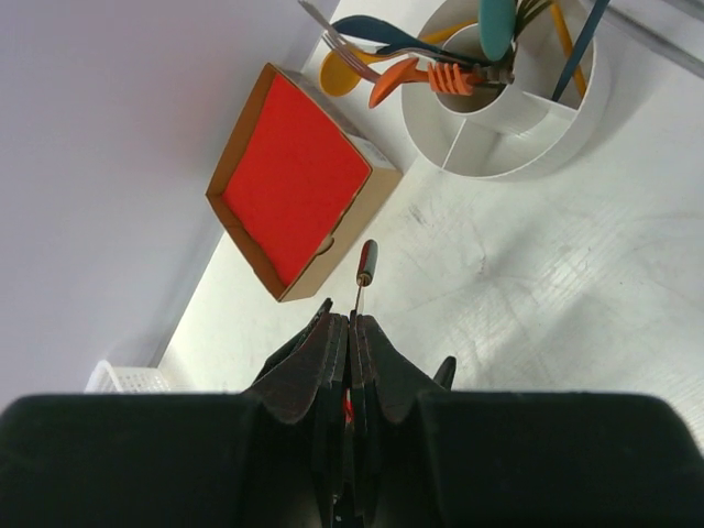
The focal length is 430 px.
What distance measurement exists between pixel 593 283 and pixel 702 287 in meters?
0.074

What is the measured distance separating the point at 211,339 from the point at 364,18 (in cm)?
59.8

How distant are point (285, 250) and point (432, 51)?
33.0 centimetres

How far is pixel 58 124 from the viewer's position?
1.427ft

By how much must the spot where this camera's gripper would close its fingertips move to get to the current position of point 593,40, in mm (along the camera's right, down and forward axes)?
(160, -162, 126)

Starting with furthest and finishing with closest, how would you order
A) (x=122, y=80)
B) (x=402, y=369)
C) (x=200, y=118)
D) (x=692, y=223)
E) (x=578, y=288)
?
(x=200, y=118) → (x=122, y=80) → (x=578, y=288) → (x=692, y=223) → (x=402, y=369)

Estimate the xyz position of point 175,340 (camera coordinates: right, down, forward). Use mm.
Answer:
(-328, 147, 812)

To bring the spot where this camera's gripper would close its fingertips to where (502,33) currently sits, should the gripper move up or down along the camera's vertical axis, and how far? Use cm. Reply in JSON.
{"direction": "up", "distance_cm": 14.0}

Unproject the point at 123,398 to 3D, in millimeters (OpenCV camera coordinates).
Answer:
(-17, 10, 33)

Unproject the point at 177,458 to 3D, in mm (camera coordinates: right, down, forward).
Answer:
(-12, 14, 30)

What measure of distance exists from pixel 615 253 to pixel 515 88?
0.550ft

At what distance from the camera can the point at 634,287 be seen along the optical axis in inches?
13.86

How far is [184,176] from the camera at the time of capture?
589 millimetres

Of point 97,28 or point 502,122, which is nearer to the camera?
point 502,122

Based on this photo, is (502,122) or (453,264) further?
(453,264)

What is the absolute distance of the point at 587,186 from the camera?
0.367 metres

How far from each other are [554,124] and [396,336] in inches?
10.73

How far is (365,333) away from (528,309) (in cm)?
33.4

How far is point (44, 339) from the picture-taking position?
649 millimetres

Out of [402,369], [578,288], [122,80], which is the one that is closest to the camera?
[402,369]

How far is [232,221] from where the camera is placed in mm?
604

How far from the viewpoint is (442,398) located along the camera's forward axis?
1.35 inches

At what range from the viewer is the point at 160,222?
0.623 m

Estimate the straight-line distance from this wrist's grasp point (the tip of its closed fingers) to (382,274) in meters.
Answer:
0.361

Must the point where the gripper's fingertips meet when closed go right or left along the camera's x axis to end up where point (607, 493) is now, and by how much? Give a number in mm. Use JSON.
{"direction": "right", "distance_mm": 20}

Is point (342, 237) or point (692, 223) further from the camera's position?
point (342, 237)

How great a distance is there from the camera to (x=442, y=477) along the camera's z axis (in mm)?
31
